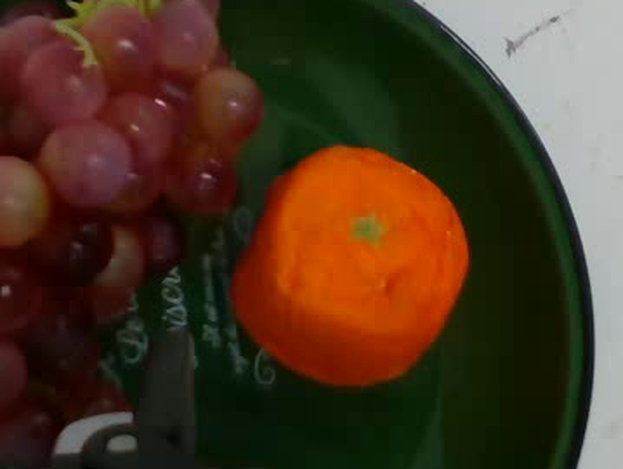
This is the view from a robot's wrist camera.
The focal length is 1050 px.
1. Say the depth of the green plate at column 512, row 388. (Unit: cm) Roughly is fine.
Estimated at 29cm.
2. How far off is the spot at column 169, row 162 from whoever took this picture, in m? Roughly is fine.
About 0.28m.
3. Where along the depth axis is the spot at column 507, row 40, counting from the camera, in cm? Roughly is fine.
That's 34cm.
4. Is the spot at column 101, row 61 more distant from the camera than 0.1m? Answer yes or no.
yes
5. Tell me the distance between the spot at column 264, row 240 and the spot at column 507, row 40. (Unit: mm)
I'd say 121mm.
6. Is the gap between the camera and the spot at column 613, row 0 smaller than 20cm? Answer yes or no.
no
